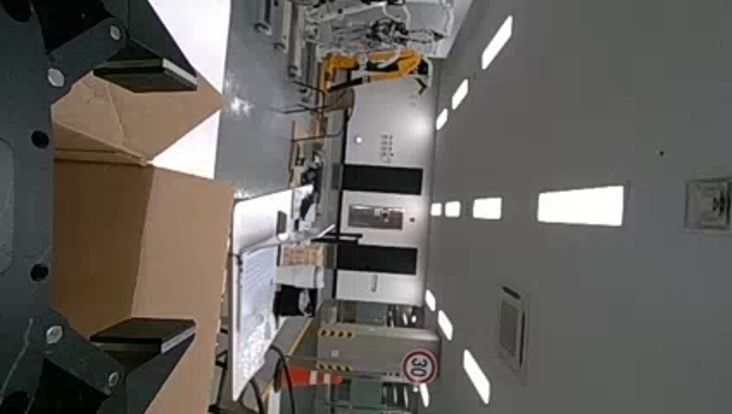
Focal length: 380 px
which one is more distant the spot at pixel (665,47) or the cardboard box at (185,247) spot at pixel (665,47)
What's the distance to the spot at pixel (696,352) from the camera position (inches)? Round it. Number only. 73
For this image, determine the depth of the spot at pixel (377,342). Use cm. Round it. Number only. 787
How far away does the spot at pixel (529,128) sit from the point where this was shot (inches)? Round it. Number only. 164
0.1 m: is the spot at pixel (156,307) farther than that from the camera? Yep
